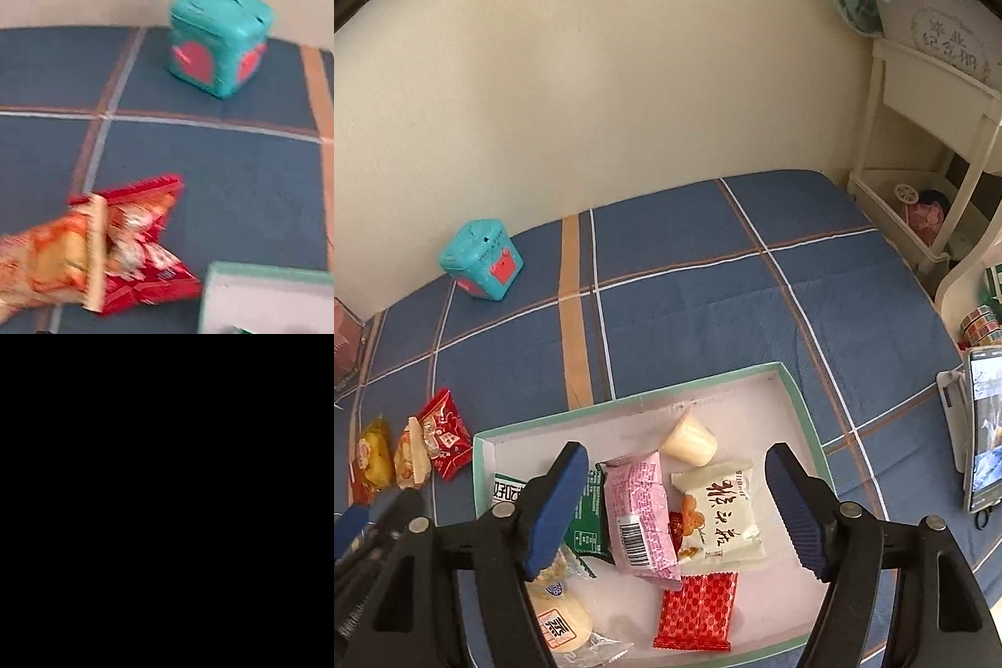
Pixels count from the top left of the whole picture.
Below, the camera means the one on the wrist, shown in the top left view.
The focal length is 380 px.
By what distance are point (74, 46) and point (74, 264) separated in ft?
0.950

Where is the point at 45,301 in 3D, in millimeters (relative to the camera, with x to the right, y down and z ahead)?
(-75, 79, 212)

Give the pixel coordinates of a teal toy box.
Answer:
(217, 40)

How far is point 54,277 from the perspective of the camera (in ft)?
0.644

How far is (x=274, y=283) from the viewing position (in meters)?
0.235

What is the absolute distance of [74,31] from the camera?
43.2 cm

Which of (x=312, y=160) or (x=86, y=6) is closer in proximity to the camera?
(x=312, y=160)

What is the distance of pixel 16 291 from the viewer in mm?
207

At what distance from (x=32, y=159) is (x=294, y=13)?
1.067 ft

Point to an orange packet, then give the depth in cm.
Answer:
(41, 267), 20.3 cm

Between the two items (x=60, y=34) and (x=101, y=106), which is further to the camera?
(x=60, y=34)

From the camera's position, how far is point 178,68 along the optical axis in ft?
1.199

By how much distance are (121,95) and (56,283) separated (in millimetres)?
206

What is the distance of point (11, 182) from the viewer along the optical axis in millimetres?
291

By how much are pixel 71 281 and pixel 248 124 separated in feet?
0.708

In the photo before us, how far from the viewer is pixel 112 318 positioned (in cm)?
23.1

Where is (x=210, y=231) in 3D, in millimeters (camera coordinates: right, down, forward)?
(31, 46, 271)

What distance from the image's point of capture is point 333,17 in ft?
1.308

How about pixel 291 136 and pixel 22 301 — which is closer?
pixel 22 301

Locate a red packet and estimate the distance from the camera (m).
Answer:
(149,242), 0.230 m
